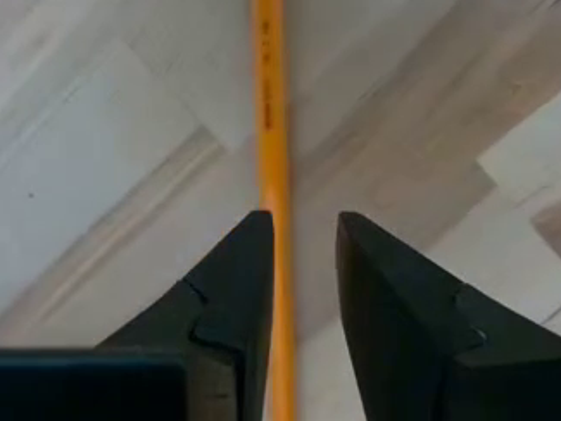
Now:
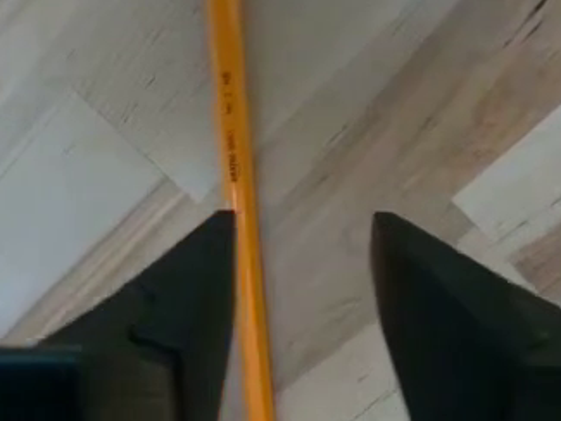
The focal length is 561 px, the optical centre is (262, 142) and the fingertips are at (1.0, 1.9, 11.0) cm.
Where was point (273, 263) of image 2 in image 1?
[301, 215]
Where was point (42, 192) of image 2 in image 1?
[86, 135]
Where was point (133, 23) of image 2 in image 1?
out of view
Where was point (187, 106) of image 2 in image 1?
[227, 55]
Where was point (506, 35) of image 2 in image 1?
out of view
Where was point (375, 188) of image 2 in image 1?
[401, 146]
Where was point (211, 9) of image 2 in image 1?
out of view
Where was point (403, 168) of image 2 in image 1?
[429, 127]
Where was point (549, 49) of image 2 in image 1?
out of view
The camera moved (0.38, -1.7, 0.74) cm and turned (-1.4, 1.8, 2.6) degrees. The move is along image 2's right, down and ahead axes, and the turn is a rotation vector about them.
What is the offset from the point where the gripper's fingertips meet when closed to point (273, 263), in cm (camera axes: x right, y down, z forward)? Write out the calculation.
In image 1: (301, 215)
Lens distortion: small
Corrected for the turn = (301, 215) rotated by (1.4, -1.8, -2.6) degrees = (286, 200)
Disparity in y = 200 - 263 = -63 px
Pixels from centre = 200 - 142 = 58 px
Depth = (focal length * move down - pixels from centre * move ahead) / disparity = (561 * (-1.7) - 58 * 0.74) / (-63) = (-953.7 - 42.92) / (-63) = -996.62 / (-63) = 15.8 cm
Right of the camera = (x - centre x) * depth / focal length = (273 - 262) * 15.8 / 561 = 0.3 cm
Down from the camera = (y - centre y) * depth / focal length = (263 - 142) * 15.8 / 561 = 3.4 cm
Offset = (right, down, depth) - fingertips = (0.3, 3.4, 15.8) - (1.0, 1.9, 11.0) = (-0.7, 1.5, 4.8) cm
Between the fingers? no
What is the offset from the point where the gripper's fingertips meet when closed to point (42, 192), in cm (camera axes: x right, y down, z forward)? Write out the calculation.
In image 1: (86, 135)
Lens distortion: small
Corrected for the turn = (86, 135) rotated by (1.4, -1.8, -2.6) degrees = (66, 130)
Disparity in y = 130 - 192 = -62 px
Pixels from centre = 130 - 142 = -12 px
Depth = (focal length * move down - pixels from centre * move ahead) / disparity = (561 * (-1.7) - (-12) * 0.74) / (-62) = (-953.7 - (-8.88)) / (-62) = -944.82 / (-62) = 15.2 cm
Right of the camera = (x - centre x) * depth / focal length = (42 - 262) * 15.2 / 561 = -6.0 cm
Down from the camera = (y - centre y) * depth / focal length = (192 - 142) * 15.2 / 561 = 1.4 cm
Offset = (right, down, depth) - fingertips = (-6.0, 1.4, 15.2) - (1.0, 1.9, 11.0) = (-7.0, -0.5, 4.2) cm
Between the fingers? no
